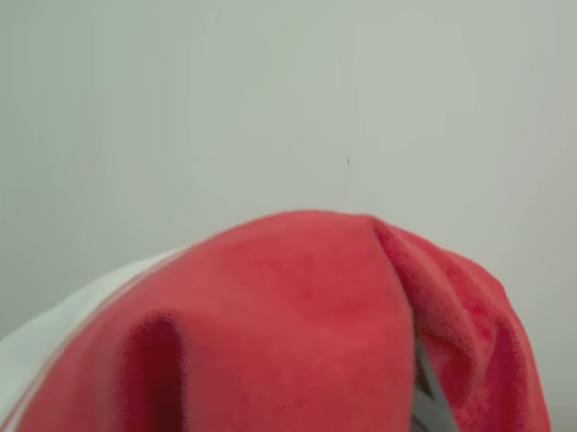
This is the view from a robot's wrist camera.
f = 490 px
Operator: Give me the range from the camera to the surface at (538, 28).
A) 620 millimetres B) 1255 millimetres
Robot: A) 620 millimetres
Operator: Quick check: how far is the surface at (539, 332) from the surface at (119, 32)?
A) 251 millimetres B) 730 millimetres C) 428 millimetres
Robot: B) 730 millimetres
Operator: How far is the surface at (538, 28) from the surface at (291, 33)?
A) 321 millimetres B) 201 millimetres
Robot: A) 321 millimetres
Operator: What's the length of the vector from the surface at (486, 186) to the surface at (463, 63)?
A) 342 millimetres B) 1462 millimetres C) 707 millimetres D) 165 millimetres
Robot: D) 165 millimetres
Operator: Find the depth of the surface at (486, 186).
A) 665 millimetres B) 1330 millimetres C) 166 millimetres D) 333 millimetres
Robot: A) 665 millimetres
Operator: What's the camera's distance to the surface at (291, 33)?
A) 352 millimetres B) 677 millimetres
Robot: B) 677 millimetres
Operator: Tell me the depth offset from the surface at (463, 63) to the surface at (80, 132).
A) 100 millimetres B) 1017 millimetres C) 217 millimetres D) 470 millimetres
Robot: A) 100 millimetres
